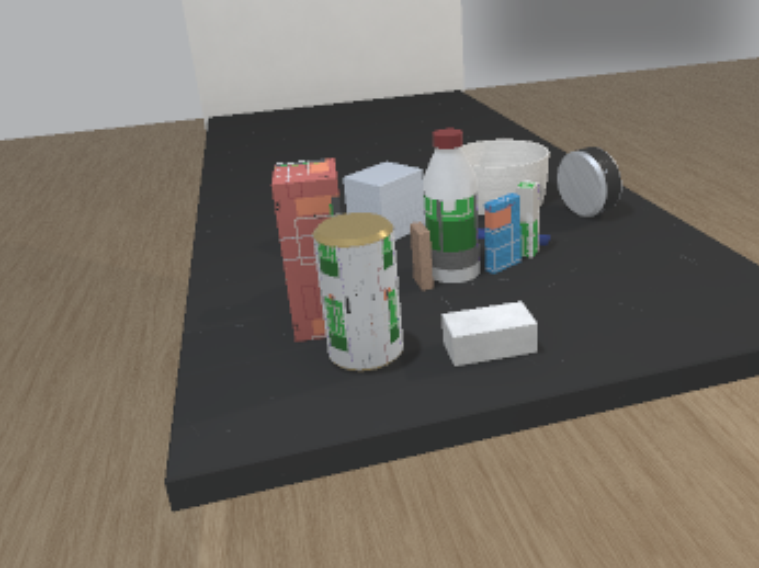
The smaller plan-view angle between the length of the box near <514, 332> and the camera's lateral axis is 8°.
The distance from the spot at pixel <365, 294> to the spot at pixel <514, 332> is 13.1 centimetres.
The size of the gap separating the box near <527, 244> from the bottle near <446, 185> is 5.1 centimetres.
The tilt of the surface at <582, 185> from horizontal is 90°.
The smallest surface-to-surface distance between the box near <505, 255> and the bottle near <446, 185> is 0.7 centimetres.
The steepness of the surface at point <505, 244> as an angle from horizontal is 90°.
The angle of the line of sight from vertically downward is 63°.
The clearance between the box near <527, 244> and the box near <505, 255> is 0.9 centimetres.
